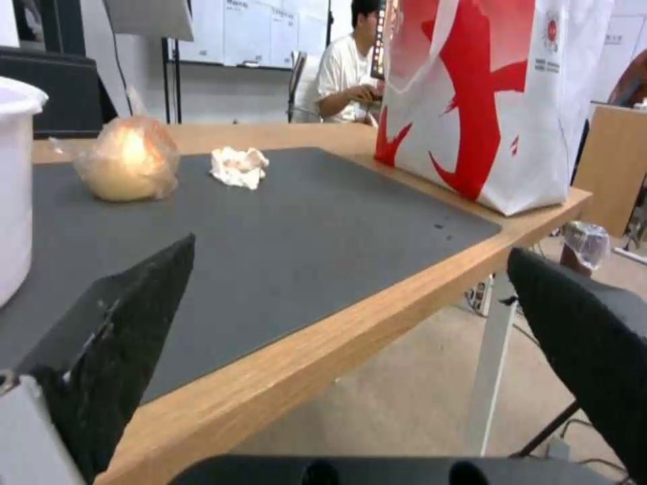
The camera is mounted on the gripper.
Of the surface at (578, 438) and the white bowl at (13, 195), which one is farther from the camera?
I'd go with the surface at (578, 438).

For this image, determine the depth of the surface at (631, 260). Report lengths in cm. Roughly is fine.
284 cm.

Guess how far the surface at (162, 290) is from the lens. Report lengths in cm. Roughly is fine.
The depth is 9 cm.

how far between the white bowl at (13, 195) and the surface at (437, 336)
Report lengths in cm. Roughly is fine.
roughly 161 cm

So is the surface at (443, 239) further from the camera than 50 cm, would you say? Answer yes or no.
No

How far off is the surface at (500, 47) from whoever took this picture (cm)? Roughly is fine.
41 cm.

